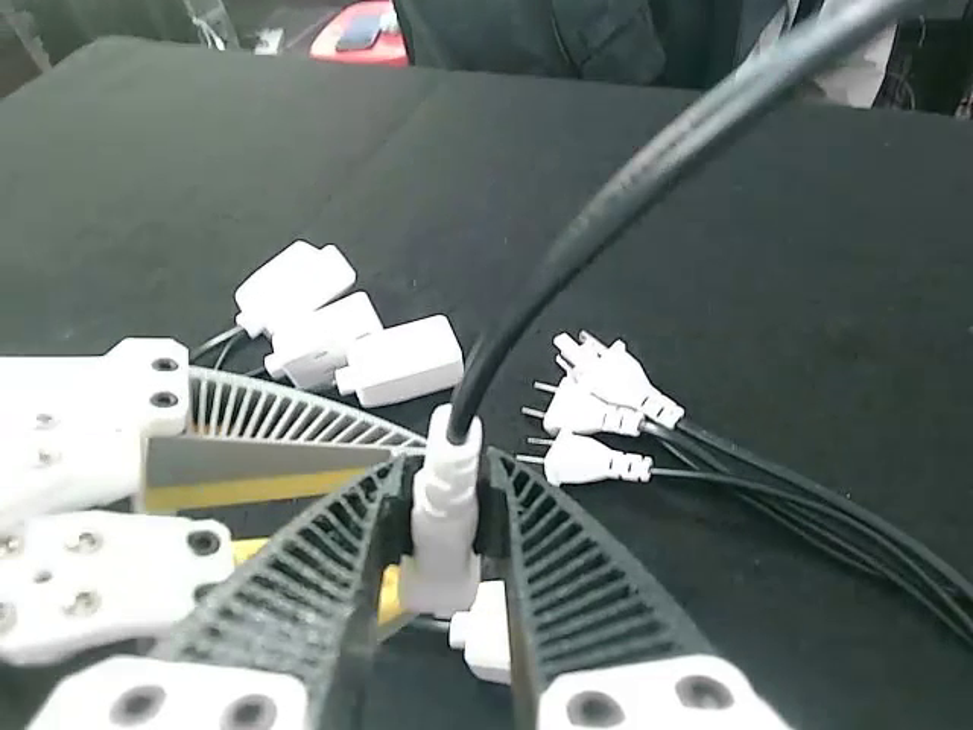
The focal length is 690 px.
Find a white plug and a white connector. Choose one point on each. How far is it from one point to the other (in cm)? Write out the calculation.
White plug: at (306, 277), depth ≈ 33.3 cm
White connector: at (575, 460), depth ≈ 26.7 cm
Offset across the image ≈ 14.4 cm
Depth offset = 33.3 - 26.7 = 6.6 cm
Straight-line distance = √(offset across the image² + depth offset²) = √(14.4² + 6.6²) = 15.8 cm
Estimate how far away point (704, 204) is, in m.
0.35
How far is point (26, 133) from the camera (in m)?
0.52
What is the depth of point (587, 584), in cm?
9.1
